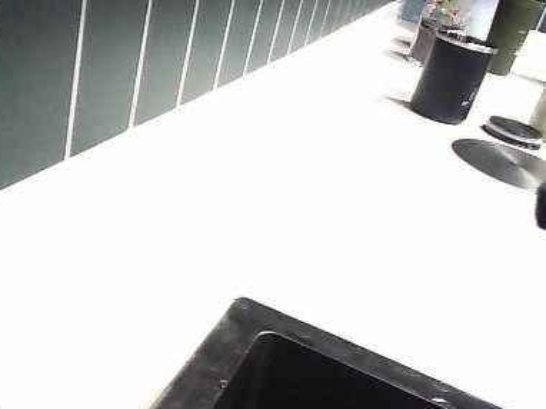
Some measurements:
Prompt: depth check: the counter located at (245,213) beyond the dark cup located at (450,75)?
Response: No

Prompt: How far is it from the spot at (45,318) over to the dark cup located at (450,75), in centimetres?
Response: About 66.6 centimetres.

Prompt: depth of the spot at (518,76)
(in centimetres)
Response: The camera is 136.4 centimetres from the spot at (518,76).

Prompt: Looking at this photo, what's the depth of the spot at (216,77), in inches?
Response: Its depth is about 23.1 inches.

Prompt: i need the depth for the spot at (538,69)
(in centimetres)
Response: It's 146.6 centimetres away.

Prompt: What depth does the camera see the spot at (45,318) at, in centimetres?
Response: It's about 33.9 centimetres away.

